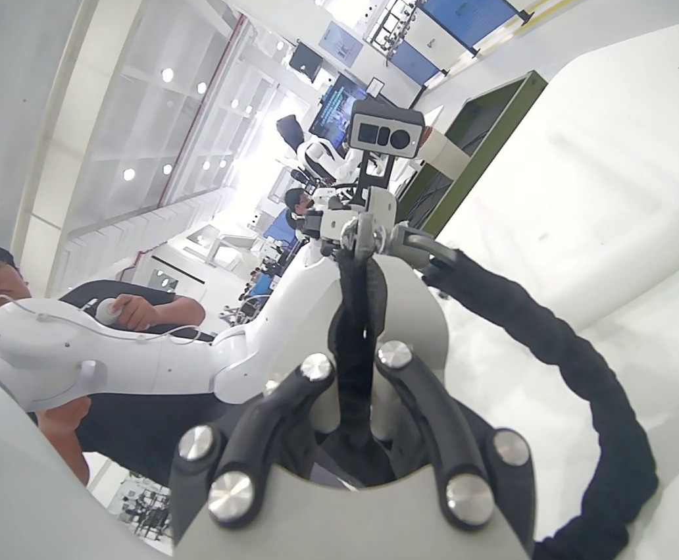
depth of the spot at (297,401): 8 cm
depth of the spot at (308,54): 499 cm
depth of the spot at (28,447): 27 cm
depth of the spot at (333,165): 232 cm
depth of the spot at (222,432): 8 cm
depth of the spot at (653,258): 22 cm
